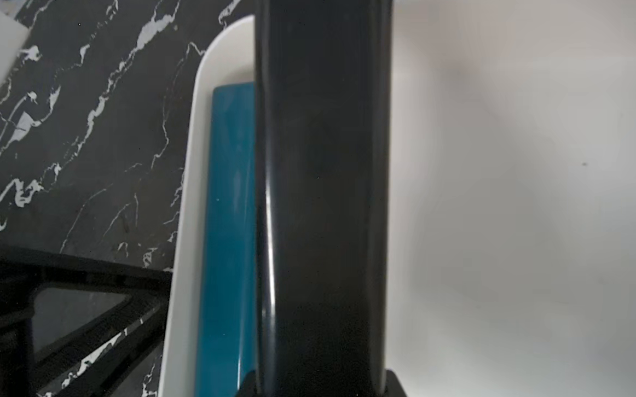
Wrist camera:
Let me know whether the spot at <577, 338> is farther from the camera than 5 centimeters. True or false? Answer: true
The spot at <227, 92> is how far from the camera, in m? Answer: about 0.150 meters
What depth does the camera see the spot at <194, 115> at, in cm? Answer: about 15.0 centimeters
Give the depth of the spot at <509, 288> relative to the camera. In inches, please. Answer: about 5.5 inches
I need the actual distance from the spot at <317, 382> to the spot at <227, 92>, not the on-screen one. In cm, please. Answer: about 11.3 centimeters
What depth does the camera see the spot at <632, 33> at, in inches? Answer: about 5.1 inches
